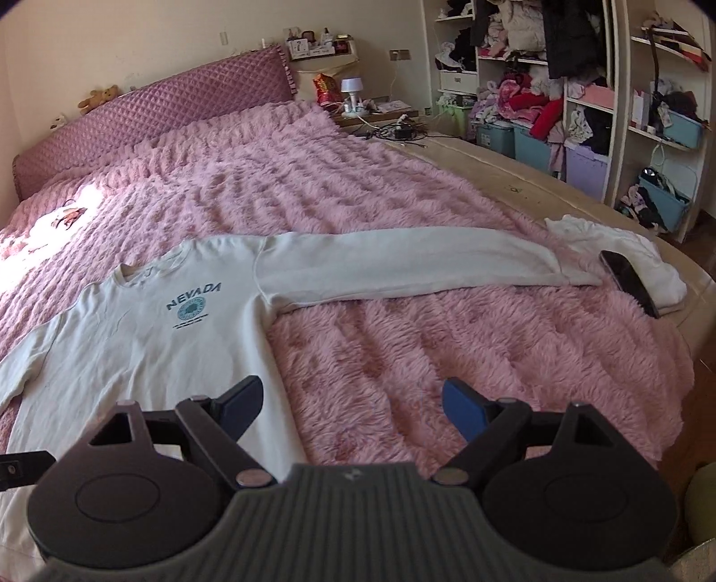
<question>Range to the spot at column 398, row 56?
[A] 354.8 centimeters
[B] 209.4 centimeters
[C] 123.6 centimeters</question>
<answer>[B] 209.4 centimeters</answer>
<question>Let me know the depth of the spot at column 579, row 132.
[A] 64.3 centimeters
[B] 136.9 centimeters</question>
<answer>[B] 136.9 centimeters</answer>
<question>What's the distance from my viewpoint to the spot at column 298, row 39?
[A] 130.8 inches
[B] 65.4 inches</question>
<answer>[B] 65.4 inches</answer>
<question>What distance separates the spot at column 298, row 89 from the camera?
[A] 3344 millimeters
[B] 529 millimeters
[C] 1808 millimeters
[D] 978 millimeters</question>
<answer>[C] 1808 millimeters</answer>
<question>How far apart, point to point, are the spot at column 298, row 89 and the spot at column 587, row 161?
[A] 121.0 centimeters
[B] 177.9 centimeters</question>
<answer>[B] 177.9 centimeters</answer>
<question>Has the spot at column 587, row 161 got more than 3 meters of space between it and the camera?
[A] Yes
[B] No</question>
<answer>[B] No</answer>
